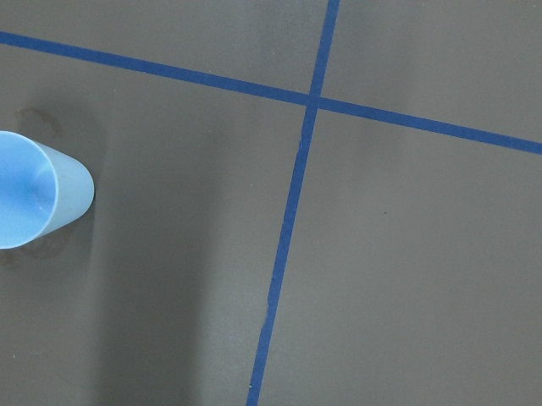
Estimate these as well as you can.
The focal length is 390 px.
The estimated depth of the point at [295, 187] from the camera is 34.3 cm.
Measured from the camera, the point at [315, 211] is 34.5 cm away.
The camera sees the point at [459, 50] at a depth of 34.3 cm.
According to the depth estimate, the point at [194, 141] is 33.9 cm from the camera.
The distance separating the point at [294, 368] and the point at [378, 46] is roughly 29.4 cm.
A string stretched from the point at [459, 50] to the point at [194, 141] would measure 24.6 cm.
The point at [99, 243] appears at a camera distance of 34.0 cm.
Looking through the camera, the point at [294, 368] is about 35.0 cm away.
